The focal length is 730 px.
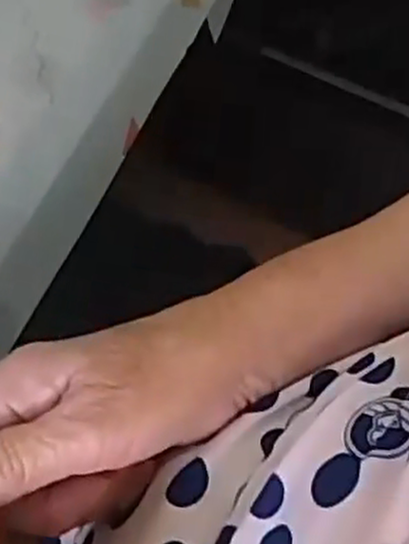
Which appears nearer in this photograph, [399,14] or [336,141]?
[336,141]

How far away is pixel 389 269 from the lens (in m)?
0.326

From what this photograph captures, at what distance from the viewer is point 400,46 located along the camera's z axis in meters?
1.013

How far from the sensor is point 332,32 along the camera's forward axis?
994mm

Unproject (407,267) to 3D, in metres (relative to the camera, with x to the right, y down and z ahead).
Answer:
(0.088, -0.003, 0.328)

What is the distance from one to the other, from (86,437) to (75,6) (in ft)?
0.965

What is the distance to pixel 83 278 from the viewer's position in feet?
1.320

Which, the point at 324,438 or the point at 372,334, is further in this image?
the point at 372,334

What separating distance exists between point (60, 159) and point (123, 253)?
0.064m

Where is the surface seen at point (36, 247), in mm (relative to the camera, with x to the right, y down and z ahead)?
(-88, -13, 380)

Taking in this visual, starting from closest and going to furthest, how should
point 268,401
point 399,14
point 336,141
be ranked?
point 268,401
point 336,141
point 399,14

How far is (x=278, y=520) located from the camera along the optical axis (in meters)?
0.261

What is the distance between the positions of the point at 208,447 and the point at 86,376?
0.062 meters

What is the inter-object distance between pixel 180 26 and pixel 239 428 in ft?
0.978

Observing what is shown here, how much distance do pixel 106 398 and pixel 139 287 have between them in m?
0.153

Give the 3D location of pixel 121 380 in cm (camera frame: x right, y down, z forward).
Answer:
(-3.0, 3.8, 26.8)

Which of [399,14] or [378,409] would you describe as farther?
[399,14]

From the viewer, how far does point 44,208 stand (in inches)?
15.40

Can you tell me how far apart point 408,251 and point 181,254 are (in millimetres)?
138

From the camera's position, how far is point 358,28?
0.990 meters

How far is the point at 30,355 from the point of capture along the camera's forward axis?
0.924ft

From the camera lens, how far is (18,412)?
0.900 ft

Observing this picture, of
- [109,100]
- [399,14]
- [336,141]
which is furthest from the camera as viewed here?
[399,14]
